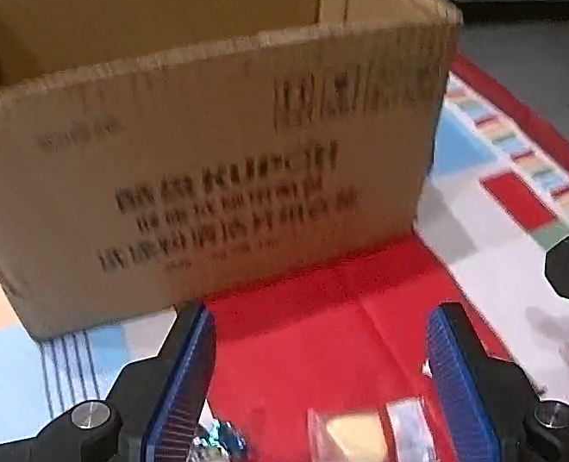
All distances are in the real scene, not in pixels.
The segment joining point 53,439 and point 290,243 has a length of 0.21m.
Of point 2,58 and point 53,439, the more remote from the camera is point 2,58.
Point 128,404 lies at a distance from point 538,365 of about 0.24m.
